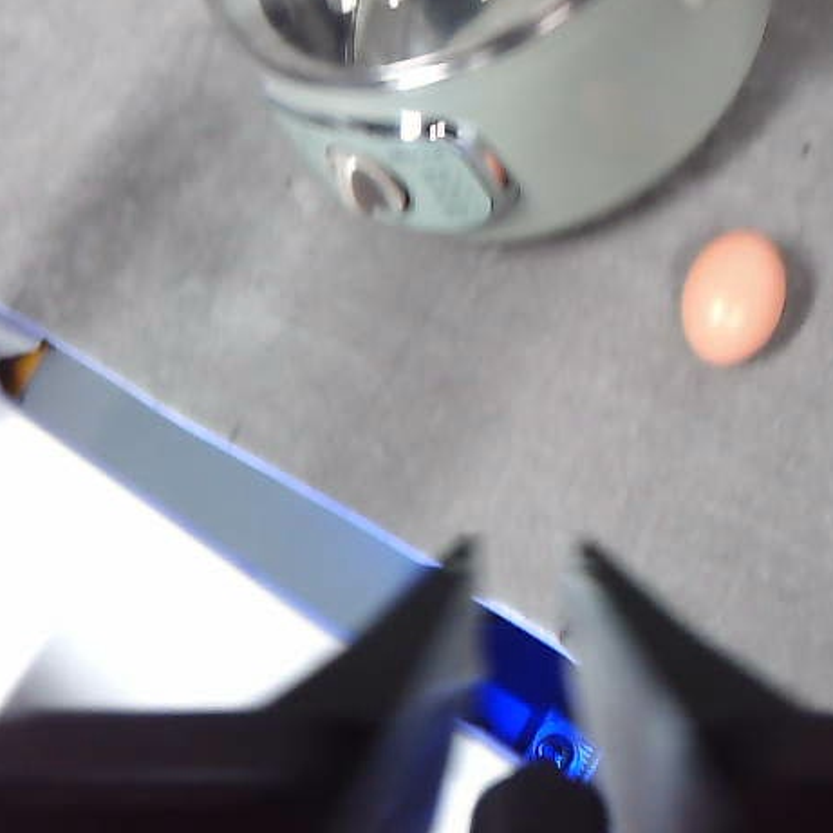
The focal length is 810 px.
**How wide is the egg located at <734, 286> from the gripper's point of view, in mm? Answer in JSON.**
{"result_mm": 43}

